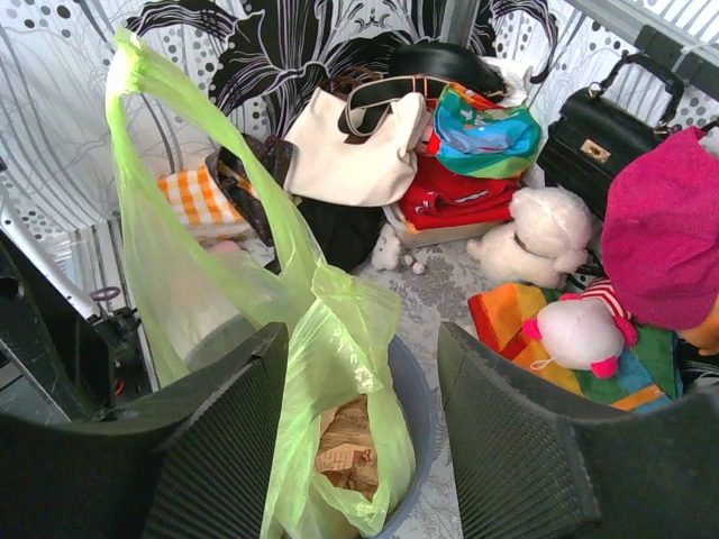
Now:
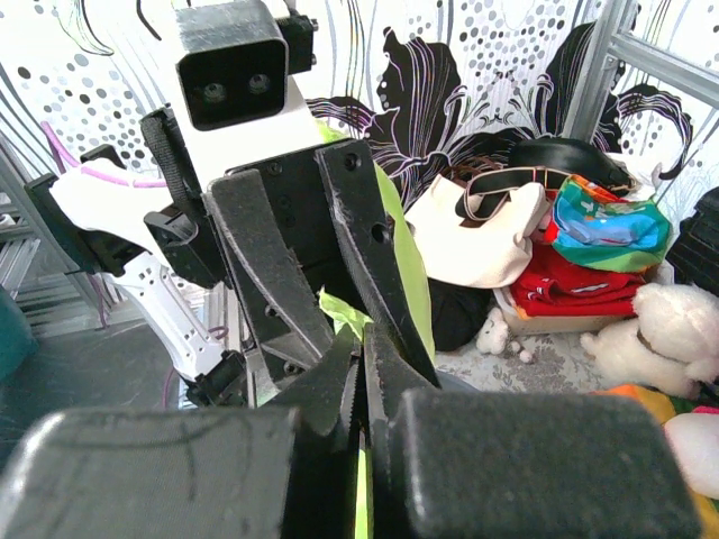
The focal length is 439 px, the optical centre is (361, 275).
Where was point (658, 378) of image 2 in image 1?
[532, 274]
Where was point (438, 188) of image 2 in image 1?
[318, 102]
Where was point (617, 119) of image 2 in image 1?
[491, 20]
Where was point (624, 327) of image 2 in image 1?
[503, 231]
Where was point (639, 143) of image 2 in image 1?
[512, 45]
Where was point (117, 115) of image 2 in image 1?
out of view
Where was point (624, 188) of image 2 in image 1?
[499, 93]
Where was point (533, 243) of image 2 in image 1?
[417, 156]
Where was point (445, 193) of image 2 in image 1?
[326, 108]
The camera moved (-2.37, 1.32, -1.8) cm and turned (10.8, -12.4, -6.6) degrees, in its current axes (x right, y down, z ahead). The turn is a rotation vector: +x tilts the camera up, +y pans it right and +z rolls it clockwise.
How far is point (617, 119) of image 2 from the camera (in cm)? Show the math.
In image 1: (491, 20)
Lens distortion: small
With the camera's turn undone = (491, 20) rotated by (-10.8, 12.4, 6.6) degrees = (612, 124)
Disparity in x = 612 - 617 = -5 px, too small to triangulate
Depth by eye ≈ 81.4 cm
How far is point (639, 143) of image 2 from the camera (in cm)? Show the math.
In image 1: (512, 45)
Lens distortion: small
With the camera's turn undone = (512, 45) rotated by (-10.8, 12.4, 6.6) degrees = (634, 148)
Disparity in x = 634 - 639 = -5 px, too small to triangulate
Depth by eye ≈ 77.8 cm
